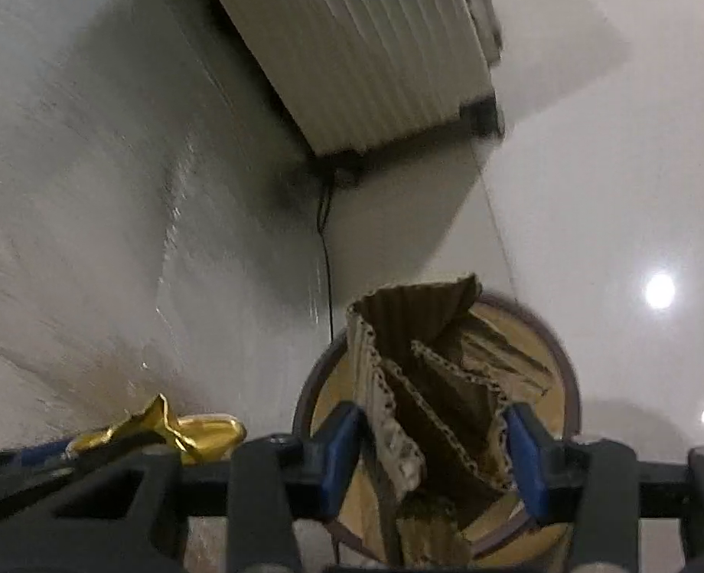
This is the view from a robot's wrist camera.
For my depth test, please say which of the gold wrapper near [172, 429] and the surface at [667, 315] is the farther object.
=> The surface at [667, 315]
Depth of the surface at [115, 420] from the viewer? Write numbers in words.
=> Forty centimetres
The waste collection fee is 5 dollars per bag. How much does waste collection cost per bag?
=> 5 dollars
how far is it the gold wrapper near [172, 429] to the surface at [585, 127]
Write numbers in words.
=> Eighty-nine centimetres
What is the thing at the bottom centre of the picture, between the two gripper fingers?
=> It is a crumpled, folded piece of corrugated cardboard.
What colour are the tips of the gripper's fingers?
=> The fingertips are blue.
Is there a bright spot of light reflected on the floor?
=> Yes, a bright white spot shines on the floor at the right.
